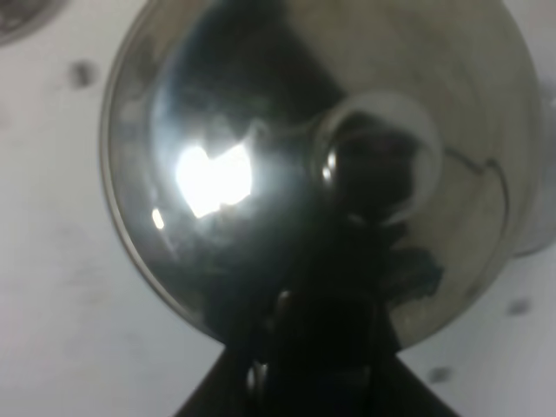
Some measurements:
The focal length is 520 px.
Depth of the point at (41, 240) from the viewer?
Answer: 229 mm
The point at (440, 384) is less than 700 mm from camera, true? Reply YES or NO.
Answer: YES
How much distance lies between the point at (125, 305) and the point at (41, 240), point to point?
Answer: 47 mm
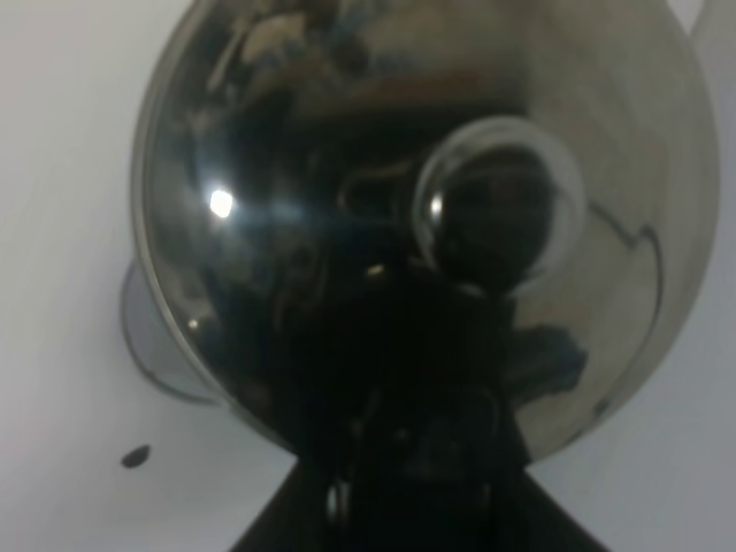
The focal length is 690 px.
Depth of the point at (131, 367) from the viewer?
Answer: 228 mm
The point at (107, 336) is less than 470 mm from camera, true? Reply YES or NO.
Answer: YES
How much distance lies between the point at (107, 336) and the point at (83, 345), point to point?
Answer: 7 mm
